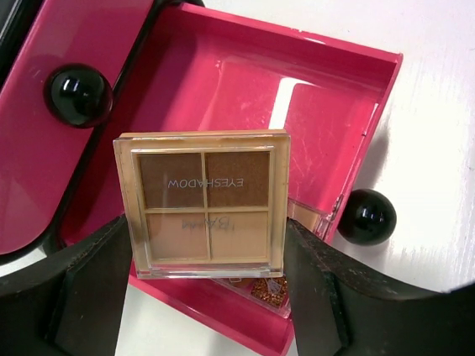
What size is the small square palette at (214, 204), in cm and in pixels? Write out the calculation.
True size ≈ 6.5 cm
Edge pixels: (125, 206), (287, 203)
Size in the image = √((287 − 125)² + (206 − 203)²) = 162 px
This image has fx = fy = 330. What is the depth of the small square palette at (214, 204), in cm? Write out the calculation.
Depth = focal length × true size ÷ size in the image = 330 × 6.5 ÷ 162 = 13.2 cm
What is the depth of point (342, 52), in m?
0.181
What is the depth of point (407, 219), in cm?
22.0
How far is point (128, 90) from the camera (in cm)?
22.4
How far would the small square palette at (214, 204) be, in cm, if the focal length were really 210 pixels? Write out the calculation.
Depth = focal length × true size ÷ size in the image = 210 × 6.5 ÷ 162 = 8.4 cm
